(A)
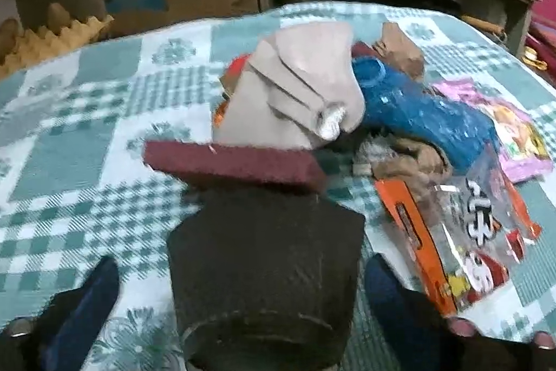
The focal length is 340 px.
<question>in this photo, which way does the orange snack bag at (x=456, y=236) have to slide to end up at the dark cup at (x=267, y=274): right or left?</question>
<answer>left</answer>
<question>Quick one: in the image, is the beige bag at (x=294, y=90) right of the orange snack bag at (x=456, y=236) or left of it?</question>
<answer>left</answer>
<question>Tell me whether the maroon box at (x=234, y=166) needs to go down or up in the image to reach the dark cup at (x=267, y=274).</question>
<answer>down</answer>
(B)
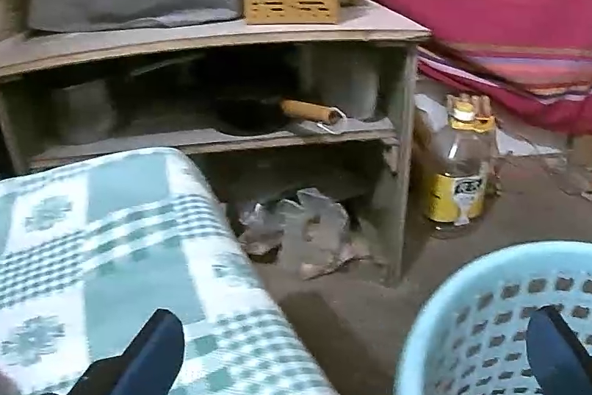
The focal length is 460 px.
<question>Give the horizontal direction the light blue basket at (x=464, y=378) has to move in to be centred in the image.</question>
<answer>left</answer>
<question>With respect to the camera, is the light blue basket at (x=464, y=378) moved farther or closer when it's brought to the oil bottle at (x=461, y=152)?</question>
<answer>farther</answer>
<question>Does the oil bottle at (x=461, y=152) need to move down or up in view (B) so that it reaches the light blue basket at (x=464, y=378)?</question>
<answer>down</answer>
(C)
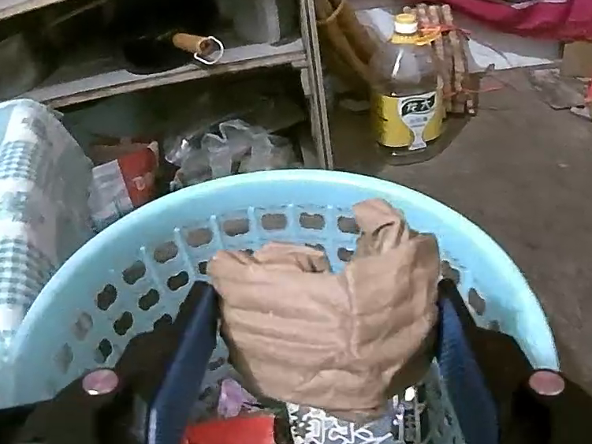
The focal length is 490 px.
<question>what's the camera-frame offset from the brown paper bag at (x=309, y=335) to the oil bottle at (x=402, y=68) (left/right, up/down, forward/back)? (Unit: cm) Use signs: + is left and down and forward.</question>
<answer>[-18.2, -23.7, +92.4]</answer>
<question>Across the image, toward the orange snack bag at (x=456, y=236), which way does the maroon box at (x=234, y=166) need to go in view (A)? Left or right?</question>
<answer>right</answer>
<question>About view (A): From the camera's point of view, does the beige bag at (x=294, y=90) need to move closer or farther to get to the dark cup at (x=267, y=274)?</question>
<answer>closer</answer>
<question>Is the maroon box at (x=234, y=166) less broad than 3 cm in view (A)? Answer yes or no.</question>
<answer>yes</answer>
